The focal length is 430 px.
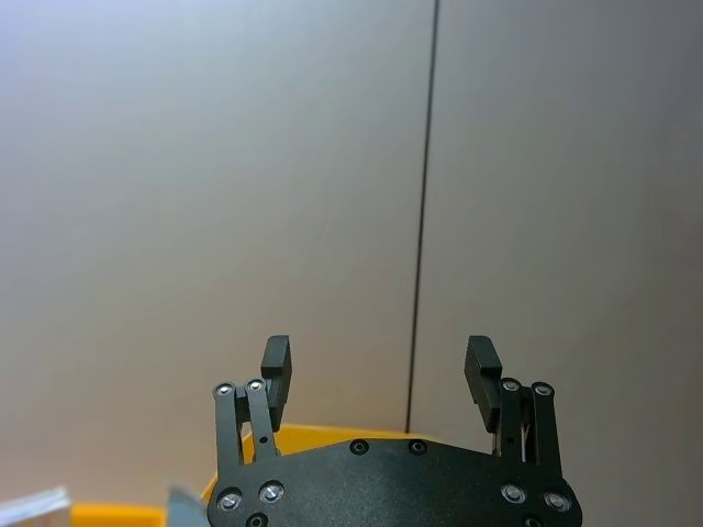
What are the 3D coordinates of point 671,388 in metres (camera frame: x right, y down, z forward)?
(0.356, 0.140, 0.477)

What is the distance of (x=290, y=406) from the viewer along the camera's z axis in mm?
458

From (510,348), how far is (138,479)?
0.420 meters

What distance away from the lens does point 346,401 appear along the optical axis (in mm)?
461

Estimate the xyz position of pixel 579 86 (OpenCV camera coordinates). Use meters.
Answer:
(0.245, -0.193, 0.464)

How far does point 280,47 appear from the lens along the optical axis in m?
0.449

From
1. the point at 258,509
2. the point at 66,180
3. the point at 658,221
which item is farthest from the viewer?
the point at 658,221

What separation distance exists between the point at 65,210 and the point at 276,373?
1.321 feet

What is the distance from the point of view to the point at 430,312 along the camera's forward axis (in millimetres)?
463

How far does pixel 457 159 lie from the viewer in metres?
0.461

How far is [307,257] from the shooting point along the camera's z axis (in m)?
0.455

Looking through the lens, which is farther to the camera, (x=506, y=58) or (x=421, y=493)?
(x=506, y=58)

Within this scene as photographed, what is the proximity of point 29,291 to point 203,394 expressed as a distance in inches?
8.19

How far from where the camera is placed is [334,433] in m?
0.447

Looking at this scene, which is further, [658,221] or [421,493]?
[658,221]

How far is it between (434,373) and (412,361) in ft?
0.090

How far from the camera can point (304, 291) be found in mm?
456

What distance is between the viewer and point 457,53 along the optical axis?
45.8 centimetres

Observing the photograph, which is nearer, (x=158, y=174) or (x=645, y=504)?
(x=158, y=174)

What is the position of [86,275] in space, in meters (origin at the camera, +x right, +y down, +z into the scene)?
(-0.276, 0.012, 0.443)

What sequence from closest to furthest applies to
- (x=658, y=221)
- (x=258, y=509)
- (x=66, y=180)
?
(x=258, y=509), (x=66, y=180), (x=658, y=221)

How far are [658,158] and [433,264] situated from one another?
276 mm

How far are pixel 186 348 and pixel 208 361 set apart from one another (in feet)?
0.087
